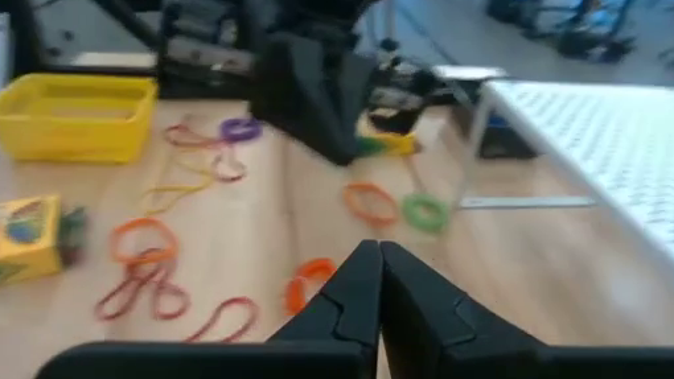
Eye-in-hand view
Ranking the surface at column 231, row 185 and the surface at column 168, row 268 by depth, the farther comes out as the surface at column 231, row 185.
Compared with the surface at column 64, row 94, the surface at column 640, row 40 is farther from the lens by 335.4 cm.
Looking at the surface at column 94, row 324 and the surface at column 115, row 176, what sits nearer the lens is the surface at column 94, row 324.
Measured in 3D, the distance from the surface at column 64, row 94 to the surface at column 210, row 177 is 23.0 cm.
